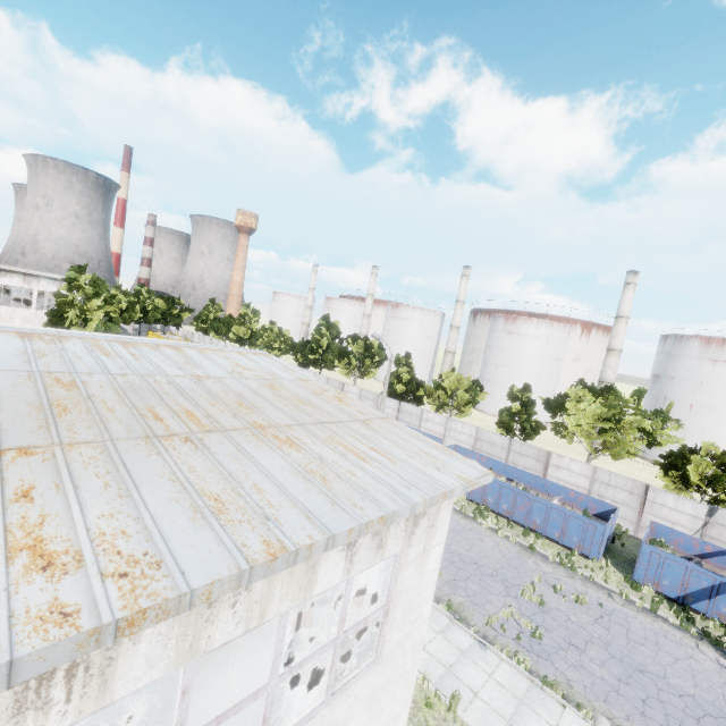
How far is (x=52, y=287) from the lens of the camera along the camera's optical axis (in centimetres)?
4747

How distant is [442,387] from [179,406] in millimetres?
35617

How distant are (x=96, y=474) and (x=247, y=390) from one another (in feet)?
13.6

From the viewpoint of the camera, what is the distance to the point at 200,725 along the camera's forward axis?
12.4ft

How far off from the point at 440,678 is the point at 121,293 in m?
74.2

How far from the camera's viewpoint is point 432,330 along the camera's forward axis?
7669 cm

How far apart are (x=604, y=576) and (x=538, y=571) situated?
432 centimetres

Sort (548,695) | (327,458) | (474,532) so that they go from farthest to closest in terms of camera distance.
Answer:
(474,532) → (548,695) → (327,458)

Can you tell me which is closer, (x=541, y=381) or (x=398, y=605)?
(x=398, y=605)

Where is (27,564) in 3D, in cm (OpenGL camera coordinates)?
(-248, -149, -269)

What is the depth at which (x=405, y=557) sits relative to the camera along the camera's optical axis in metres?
5.97

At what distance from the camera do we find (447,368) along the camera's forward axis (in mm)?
67750

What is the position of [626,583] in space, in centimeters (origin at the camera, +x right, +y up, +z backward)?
(1361, -1139, -1873)

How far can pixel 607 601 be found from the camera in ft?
55.6

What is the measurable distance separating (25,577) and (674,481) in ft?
110

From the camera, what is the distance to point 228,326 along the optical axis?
248 ft

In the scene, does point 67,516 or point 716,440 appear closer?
point 67,516

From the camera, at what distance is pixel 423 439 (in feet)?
25.7

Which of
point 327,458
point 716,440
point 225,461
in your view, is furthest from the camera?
point 716,440

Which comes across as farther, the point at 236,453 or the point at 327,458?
the point at 327,458

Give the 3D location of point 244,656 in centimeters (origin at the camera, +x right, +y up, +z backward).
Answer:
(-293, -724, -896)

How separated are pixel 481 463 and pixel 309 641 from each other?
22831 millimetres

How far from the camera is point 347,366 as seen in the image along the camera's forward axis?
161ft
